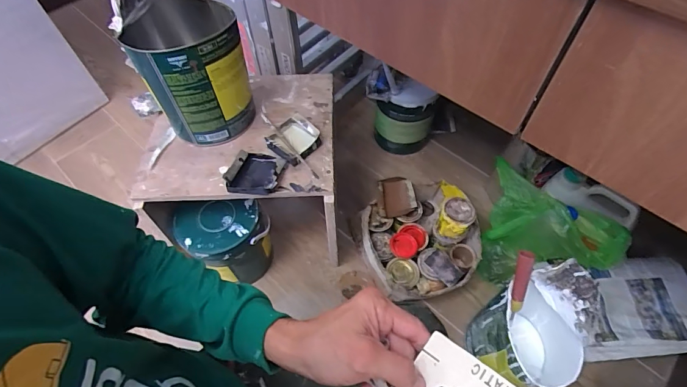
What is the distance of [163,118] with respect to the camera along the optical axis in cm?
68.8

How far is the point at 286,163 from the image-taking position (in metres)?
0.649

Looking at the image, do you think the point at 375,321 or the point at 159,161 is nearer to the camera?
the point at 375,321

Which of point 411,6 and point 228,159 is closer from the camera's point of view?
point 411,6

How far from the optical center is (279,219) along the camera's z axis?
0.937 metres

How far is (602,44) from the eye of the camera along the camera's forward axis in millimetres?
258

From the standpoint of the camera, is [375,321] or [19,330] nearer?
[19,330]

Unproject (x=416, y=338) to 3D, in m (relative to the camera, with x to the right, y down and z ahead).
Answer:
(0.060, 0.119, 0.308)

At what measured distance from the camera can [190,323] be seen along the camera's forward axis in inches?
13.54

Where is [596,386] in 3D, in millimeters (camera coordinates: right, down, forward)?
(490, 374, 726)

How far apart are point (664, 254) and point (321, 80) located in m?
0.766

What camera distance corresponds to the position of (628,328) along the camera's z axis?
69.3 cm

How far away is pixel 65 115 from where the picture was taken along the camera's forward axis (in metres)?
0.968

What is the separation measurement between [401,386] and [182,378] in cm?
24.4

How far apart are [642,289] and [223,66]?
0.856 m

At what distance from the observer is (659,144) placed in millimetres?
273

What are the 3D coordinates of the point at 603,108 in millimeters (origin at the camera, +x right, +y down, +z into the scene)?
(199, -65, 288)

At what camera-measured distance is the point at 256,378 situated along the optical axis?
1.641ft

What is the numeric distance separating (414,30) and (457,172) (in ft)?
2.304

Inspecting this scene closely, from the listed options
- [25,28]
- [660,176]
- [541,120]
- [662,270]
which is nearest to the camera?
[660,176]

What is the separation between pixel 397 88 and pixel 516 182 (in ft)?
1.089

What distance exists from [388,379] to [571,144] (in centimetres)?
24.8

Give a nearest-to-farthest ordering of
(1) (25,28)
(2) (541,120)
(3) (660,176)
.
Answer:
1. (3) (660,176)
2. (2) (541,120)
3. (1) (25,28)
